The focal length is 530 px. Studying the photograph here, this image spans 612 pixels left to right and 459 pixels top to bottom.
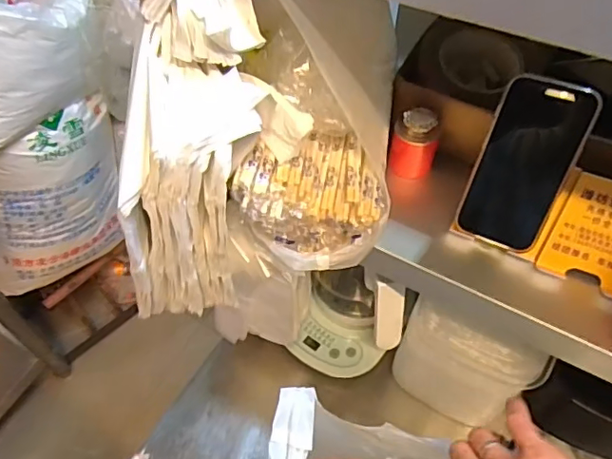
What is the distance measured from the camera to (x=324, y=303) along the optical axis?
2.454 feet

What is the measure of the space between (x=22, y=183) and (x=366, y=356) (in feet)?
2.746

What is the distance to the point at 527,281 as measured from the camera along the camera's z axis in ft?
1.658

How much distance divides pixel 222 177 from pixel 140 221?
9.8 centimetres

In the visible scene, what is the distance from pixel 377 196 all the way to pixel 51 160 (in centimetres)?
87.9

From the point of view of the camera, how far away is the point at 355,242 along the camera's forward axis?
1.532ft

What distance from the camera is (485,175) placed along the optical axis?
1.944 ft

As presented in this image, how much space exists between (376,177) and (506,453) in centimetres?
23.8

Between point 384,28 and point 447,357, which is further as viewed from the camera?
point 447,357

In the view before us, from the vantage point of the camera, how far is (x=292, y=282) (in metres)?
0.597

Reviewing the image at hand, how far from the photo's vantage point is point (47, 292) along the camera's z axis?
1.402 m

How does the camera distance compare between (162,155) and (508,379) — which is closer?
(162,155)

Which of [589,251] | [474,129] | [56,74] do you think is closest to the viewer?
[589,251]

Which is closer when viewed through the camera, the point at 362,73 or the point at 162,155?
the point at 162,155

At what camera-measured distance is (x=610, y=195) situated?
46.9cm

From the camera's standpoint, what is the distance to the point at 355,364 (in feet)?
2.376

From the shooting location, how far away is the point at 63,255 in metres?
1.322

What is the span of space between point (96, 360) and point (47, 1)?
3.492 feet

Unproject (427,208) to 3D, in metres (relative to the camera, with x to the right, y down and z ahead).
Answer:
(0.130, -0.023, 0.592)

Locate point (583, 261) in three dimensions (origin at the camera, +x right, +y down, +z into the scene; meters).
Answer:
(0.243, 0.029, 0.492)

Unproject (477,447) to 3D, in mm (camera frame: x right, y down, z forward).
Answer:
(122, 157, 396)

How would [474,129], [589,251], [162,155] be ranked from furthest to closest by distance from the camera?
1. [474,129]
2. [589,251]
3. [162,155]

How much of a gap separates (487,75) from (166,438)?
58.7cm
